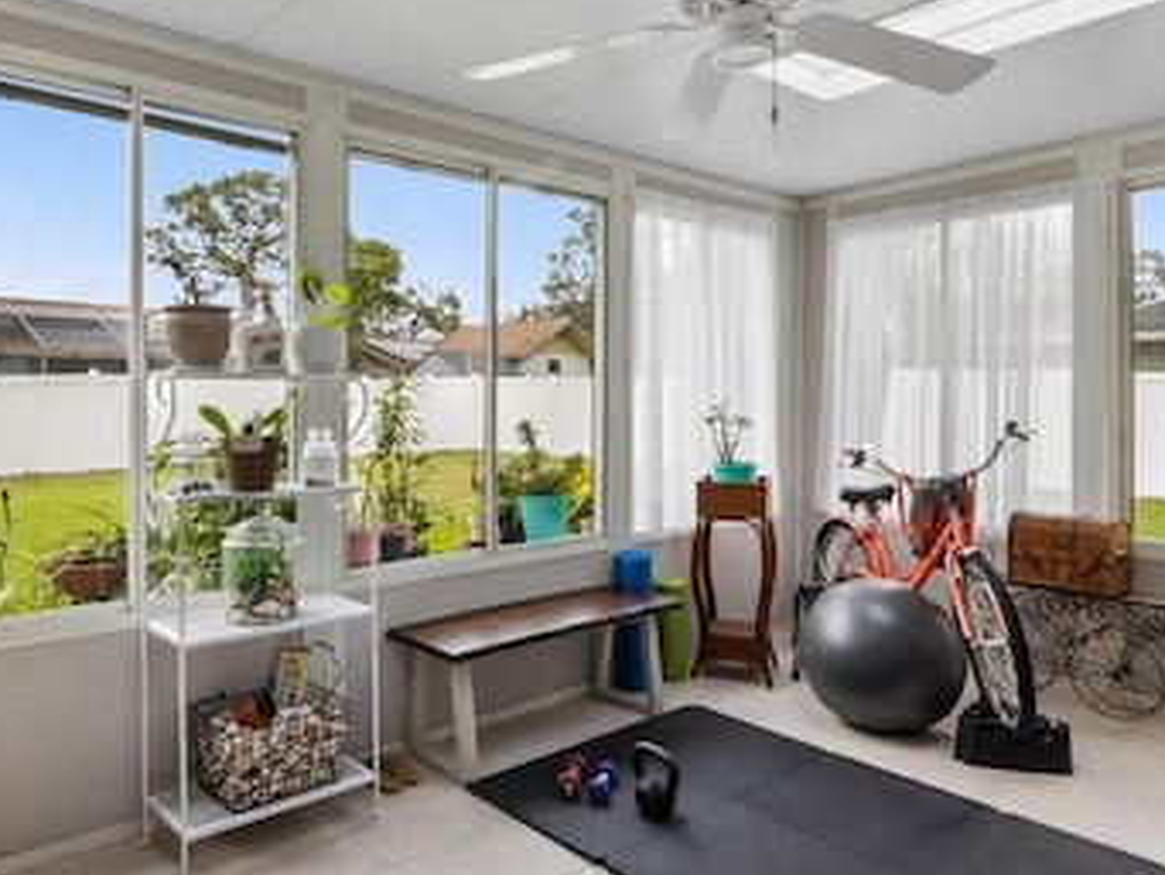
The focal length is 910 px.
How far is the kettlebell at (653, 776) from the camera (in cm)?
292.8
